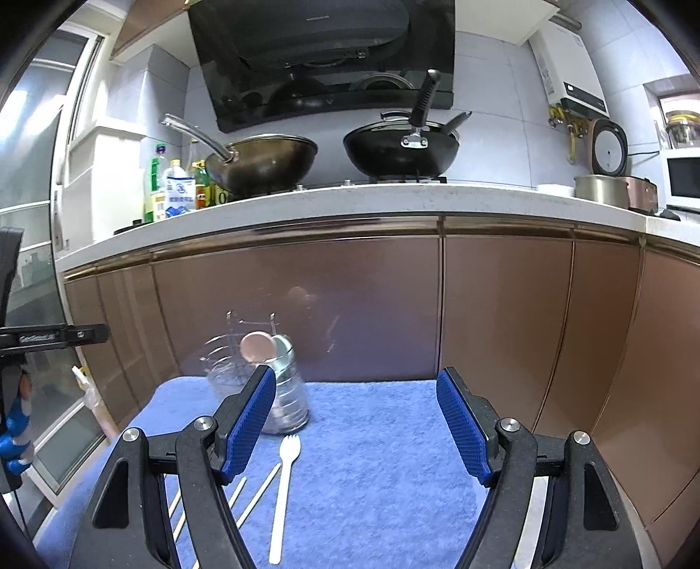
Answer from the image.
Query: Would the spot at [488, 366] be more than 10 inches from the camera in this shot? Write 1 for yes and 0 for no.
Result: 1
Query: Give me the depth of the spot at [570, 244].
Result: 15.4 inches
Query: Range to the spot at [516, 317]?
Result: 17.3 inches
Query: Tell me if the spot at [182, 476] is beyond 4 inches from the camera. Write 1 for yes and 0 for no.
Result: 0
